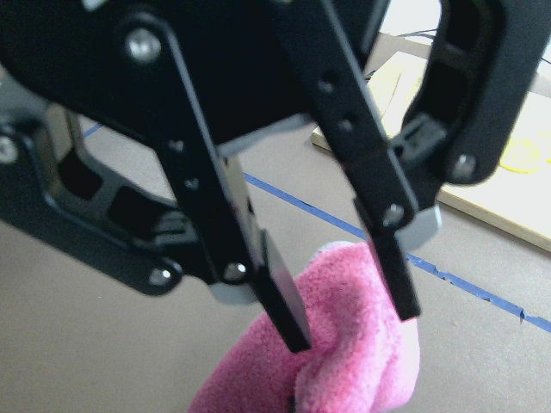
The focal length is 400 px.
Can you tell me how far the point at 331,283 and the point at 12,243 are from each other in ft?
1.235

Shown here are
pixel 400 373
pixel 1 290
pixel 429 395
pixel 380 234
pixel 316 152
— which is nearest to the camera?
pixel 380 234

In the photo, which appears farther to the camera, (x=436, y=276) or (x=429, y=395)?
(x=436, y=276)

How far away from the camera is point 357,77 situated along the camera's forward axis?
77 mm

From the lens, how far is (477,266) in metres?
0.372

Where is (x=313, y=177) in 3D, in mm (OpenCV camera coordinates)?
(42, -31, 452)

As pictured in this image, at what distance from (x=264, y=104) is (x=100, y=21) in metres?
0.032

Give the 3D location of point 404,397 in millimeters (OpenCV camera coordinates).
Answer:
(49, 75, 154)

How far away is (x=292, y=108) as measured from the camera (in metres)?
0.081

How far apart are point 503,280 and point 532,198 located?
0.342 ft

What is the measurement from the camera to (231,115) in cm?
8.2

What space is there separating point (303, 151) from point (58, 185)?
405mm

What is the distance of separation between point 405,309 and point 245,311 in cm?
23.6

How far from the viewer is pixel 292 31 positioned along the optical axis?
0.071 meters

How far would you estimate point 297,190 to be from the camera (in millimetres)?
440

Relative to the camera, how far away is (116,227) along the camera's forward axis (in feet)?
0.320

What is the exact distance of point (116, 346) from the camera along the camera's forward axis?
32.9 cm

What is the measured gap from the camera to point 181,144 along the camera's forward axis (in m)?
0.081

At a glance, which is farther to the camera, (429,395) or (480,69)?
(429,395)

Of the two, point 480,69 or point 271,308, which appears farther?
point 271,308

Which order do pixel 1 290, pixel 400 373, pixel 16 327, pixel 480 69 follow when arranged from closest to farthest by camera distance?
pixel 480 69, pixel 400 373, pixel 16 327, pixel 1 290

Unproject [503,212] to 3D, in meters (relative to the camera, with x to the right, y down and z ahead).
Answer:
(0.226, 0.007, 0.396)

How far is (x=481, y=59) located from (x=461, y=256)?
0.337m
